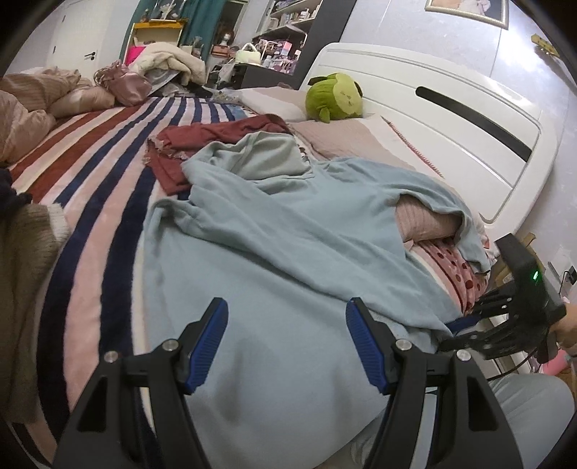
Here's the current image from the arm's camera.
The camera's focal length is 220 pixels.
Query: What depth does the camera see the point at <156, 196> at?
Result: approx. 26.4 cm
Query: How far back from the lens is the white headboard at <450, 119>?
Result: approx. 55.2 cm
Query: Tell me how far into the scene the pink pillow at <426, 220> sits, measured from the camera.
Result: approx. 35.8 cm
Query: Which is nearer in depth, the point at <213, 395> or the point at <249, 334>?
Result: the point at <213, 395>
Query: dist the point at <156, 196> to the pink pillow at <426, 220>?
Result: approx. 45.5 cm
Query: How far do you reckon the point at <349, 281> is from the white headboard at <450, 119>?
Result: approx. 79.3 cm
